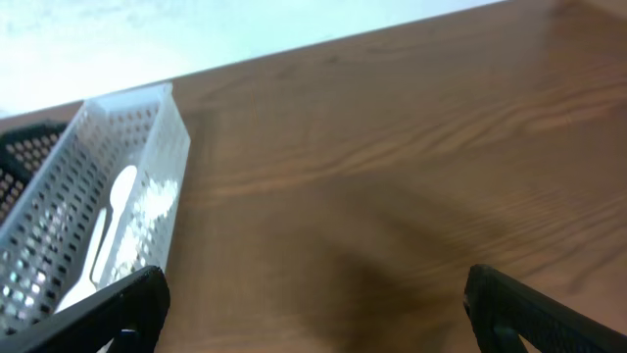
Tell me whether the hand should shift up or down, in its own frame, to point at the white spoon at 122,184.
down
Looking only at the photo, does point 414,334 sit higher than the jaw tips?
no
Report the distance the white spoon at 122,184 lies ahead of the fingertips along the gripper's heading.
30.3cm
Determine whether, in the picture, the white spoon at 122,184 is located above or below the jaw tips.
above
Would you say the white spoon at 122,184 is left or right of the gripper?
left
